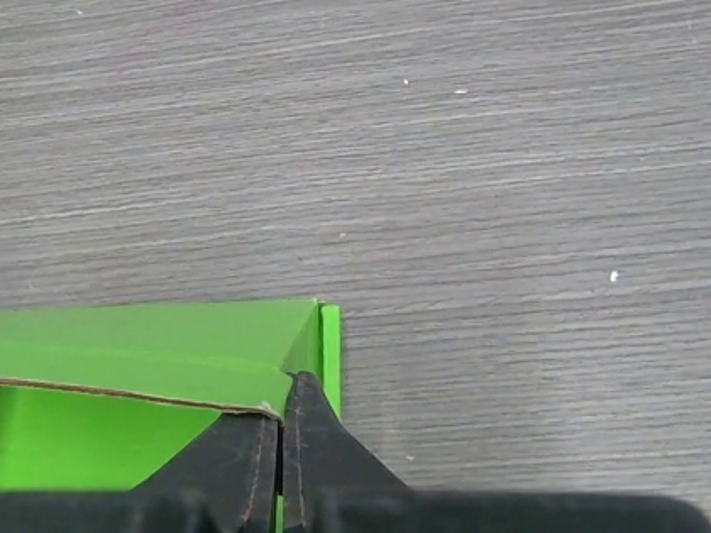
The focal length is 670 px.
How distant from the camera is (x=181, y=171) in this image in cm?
25.6

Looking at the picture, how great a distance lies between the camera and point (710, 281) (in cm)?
22.5

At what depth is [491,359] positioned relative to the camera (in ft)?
0.718

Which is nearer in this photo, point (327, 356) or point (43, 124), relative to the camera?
point (327, 356)

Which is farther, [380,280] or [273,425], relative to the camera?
[380,280]

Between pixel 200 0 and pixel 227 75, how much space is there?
44 millimetres

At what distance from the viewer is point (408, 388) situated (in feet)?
0.709

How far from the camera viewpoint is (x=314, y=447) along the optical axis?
96 millimetres

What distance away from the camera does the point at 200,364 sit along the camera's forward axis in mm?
120

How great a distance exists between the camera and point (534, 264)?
0.231 m

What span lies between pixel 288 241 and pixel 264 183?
26 millimetres

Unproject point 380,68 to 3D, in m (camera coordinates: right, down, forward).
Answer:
(0.009, -0.078, 0.270)

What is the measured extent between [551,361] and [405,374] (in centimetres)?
4.7

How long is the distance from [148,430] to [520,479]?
12.1cm

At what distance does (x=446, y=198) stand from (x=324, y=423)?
151 millimetres

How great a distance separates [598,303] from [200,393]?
0.509 feet

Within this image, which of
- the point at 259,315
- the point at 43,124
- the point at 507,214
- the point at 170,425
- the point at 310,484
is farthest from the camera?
the point at 43,124

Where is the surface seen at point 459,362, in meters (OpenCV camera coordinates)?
(0.034, 0.032, 0.219)

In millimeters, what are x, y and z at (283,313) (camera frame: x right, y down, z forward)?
(-22, 14, 199)

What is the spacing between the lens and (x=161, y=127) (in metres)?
0.265

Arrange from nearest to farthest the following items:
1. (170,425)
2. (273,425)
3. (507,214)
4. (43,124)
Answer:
(273,425)
(170,425)
(507,214)
(43,124)

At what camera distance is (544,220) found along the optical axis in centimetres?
23.8

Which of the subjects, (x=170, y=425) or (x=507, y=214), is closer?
(x=170, y=425)
